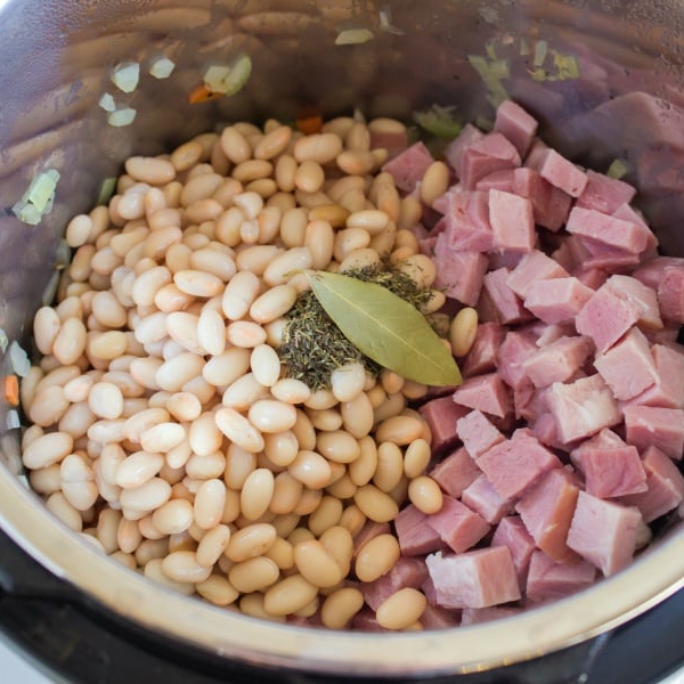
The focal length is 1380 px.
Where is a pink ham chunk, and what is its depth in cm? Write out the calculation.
Position in the image: (473, 578)
Opposite edges: (430, 577), (518, 580)
Size in pixels = √((518 - 430)² + (580 - 577)²) = 88 px
True size ≈ 2.5 cm
Depth = focal length × true size / size in pixels = 1380 × 2.5 / 88 = 39.2 cm
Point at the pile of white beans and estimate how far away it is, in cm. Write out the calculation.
Position in the image: (219, 384)
Opposite edges: (233, 124), (239, 610)
Size in pixels = √((239 - 233)² + (610 - 124)²) = 486 px
True size ≈ 15.0 cm
Depth = focal length × true size / size in pixels = 1380 × 15.0 / 486 = 42.6 cm
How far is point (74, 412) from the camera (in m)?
0.423
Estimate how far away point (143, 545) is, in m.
0.410
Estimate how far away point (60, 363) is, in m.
0.438
